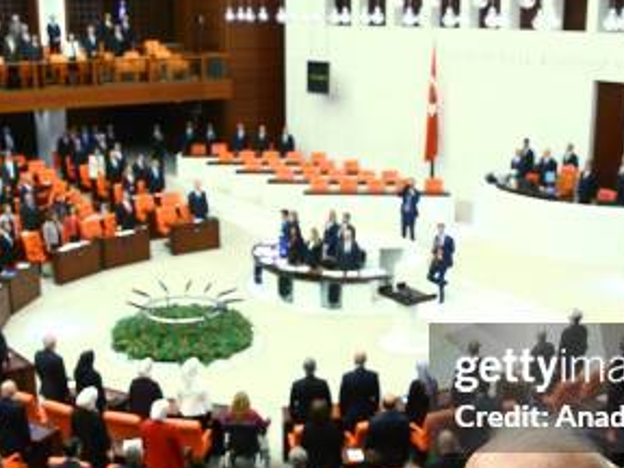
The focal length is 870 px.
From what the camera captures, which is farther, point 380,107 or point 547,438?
point 380,107

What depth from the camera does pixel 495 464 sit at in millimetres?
1383

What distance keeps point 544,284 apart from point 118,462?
9071 mm

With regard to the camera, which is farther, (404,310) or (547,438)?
(404,310)

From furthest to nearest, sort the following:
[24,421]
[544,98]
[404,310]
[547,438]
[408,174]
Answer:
[408,174]
[544,98]
[404,310]
[24,421]
[547,438]

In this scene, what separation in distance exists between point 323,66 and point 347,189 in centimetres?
655

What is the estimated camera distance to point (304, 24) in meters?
24.7

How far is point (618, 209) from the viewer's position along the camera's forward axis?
15.7 m

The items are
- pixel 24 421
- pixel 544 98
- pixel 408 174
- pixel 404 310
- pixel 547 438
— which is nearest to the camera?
pixel 547 438

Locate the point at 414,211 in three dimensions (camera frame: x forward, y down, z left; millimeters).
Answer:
(16822, -437, -1988)

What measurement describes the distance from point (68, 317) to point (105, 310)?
613 millimetres

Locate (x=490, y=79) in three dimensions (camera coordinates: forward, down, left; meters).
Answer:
(19.29, -3.43, -3.95)

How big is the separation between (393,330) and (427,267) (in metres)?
2.15

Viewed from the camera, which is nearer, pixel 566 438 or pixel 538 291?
pixel 566 438

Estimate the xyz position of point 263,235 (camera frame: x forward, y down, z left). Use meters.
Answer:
(18.69, 0.03, 1.05)

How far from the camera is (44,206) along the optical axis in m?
17.1

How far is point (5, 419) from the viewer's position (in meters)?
8.20

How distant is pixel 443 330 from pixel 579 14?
31.1ft

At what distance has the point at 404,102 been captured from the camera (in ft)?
71.4

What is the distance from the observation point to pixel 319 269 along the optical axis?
47.1 feet

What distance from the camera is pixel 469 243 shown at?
17.4 meters

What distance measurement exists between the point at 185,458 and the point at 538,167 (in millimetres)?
11554

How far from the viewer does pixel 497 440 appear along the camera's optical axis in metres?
1.51
